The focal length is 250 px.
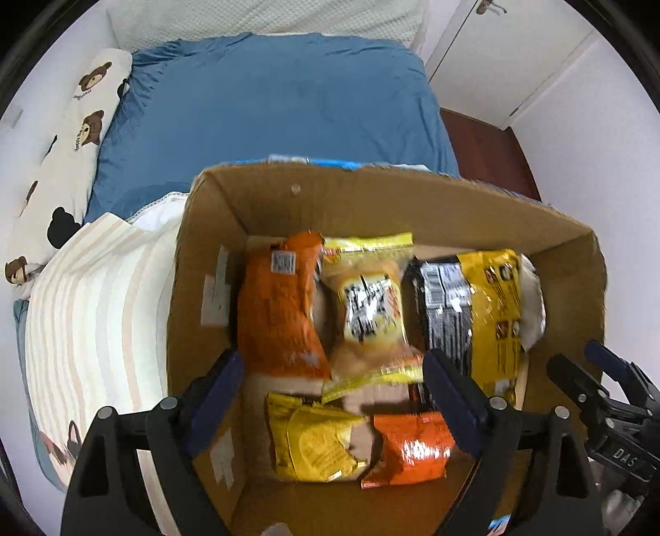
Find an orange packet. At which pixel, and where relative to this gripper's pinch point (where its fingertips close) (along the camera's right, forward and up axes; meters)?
[280, 313], offset (-0.034, 0.034, 0.012)

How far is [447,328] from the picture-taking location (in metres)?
0.19

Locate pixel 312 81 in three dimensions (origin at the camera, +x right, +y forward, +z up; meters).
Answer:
(-0.066, 0.671, 0.675)

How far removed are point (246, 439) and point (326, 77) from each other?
98.7 cm

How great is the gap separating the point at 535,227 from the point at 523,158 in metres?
1.98

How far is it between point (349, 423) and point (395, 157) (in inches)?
26.11

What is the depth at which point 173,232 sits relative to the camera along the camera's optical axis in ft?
0.72

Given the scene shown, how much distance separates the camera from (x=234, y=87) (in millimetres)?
634

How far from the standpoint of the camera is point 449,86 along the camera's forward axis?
115.1 cm

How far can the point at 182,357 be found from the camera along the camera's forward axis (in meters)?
0.11

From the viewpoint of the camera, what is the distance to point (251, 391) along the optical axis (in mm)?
194

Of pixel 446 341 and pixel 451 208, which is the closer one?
pixel 451 208

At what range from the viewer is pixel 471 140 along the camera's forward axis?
133.4 centimetres

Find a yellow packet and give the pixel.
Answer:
[371,297]

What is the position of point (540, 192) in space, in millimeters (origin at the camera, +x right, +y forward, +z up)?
(1520, 1300, 631)

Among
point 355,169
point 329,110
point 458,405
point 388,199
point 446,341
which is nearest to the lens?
point 458,405

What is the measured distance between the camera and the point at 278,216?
0.551ft

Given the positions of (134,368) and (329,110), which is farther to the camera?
(329,110)

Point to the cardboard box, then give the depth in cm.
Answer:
(215, 230), 14.0 cm

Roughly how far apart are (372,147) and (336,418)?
66.9 centimetres
